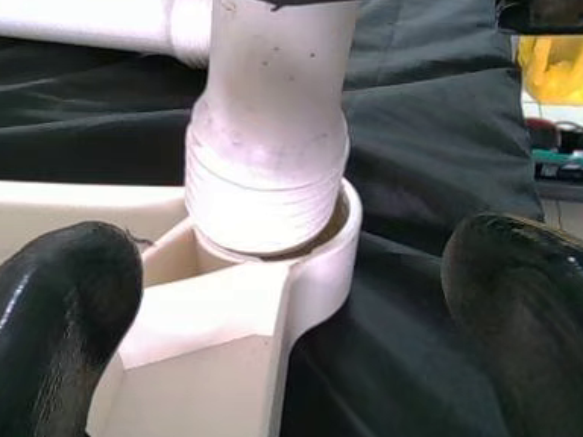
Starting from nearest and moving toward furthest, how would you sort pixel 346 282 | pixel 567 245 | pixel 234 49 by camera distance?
1. pixel 567 245
2. pixel 234 49
3. pixel 346 282

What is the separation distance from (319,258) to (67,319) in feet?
0.529

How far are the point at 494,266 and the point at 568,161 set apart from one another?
101.6 centimetres

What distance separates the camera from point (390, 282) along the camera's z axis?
0.276m

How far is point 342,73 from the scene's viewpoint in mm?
198

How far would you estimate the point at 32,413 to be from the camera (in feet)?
0.196

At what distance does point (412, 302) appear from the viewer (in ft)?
0.878

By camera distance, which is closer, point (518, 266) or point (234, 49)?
point (518, 266)

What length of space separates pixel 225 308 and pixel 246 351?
18 mm

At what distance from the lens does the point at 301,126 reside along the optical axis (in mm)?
200

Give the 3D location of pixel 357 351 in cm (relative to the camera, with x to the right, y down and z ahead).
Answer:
(2.6, 5.3, 24.7)

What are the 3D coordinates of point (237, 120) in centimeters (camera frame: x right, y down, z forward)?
(-1.8, -3.2, 19.9)

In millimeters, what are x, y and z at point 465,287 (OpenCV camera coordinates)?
(27, 11, 101)

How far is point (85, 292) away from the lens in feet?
0.254

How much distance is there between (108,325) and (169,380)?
0.131 m

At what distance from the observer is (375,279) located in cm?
27.8

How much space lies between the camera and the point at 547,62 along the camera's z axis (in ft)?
2.959

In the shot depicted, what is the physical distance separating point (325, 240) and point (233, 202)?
4.1cm

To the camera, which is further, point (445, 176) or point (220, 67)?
point (445, 176)

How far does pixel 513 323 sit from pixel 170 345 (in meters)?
0.155

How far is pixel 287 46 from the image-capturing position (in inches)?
6.90

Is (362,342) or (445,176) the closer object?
(362,342)

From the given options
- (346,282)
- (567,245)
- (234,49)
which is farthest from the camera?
(346,282)
